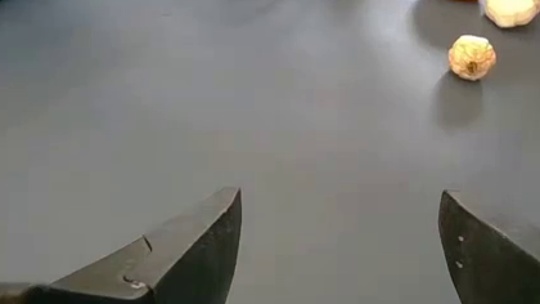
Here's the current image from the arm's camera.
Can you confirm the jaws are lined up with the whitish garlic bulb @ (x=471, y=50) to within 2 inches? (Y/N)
N

